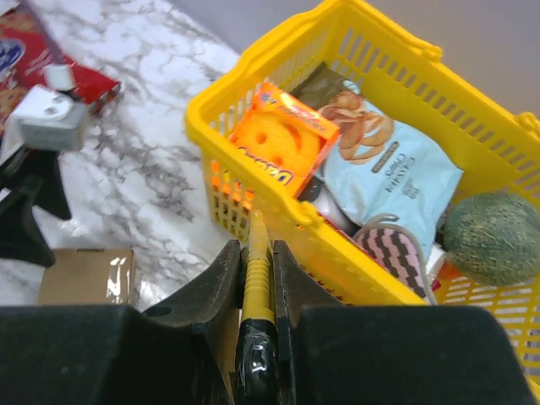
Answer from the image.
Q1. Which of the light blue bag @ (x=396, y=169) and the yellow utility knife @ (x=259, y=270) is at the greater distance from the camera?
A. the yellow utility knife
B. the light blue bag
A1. B.

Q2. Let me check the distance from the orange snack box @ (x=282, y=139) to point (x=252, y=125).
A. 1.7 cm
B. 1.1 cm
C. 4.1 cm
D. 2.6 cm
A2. C.

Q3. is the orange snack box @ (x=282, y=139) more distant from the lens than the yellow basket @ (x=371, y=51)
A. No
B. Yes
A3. A.

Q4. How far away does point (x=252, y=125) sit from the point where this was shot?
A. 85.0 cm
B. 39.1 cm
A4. B.

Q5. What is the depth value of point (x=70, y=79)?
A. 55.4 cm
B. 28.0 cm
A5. B.

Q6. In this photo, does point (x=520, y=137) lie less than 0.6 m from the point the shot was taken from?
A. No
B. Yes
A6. B.

